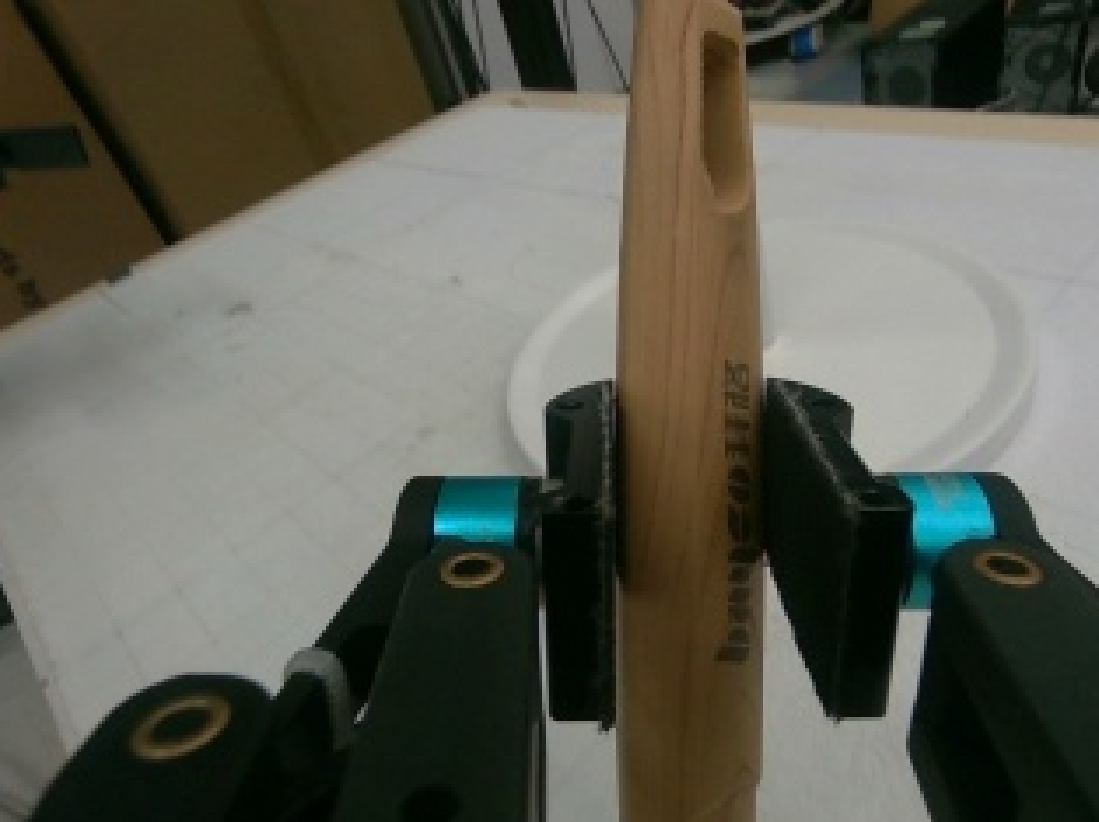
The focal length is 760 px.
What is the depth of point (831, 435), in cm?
8.5
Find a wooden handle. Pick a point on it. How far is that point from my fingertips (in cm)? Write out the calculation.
Where the fingertips would meet: at (671, 463), depth ≈ 11.2 cm
Wooden handle: at (687, 292), depth ≈ 9.1 cm
Forward = object depth - fingertip depth = 9.1 - 11.2 = -2.1 cm
Right of the fingertips ≈ 0.0 cm
Down from the fingertips ≈ -2.2 cm
Total distance = √(forward² + right² + down²) = √((-2.1)² + 0.0² + (-2.2)²) = 3.0 cm
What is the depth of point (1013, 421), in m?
0.250
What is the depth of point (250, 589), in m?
0.280
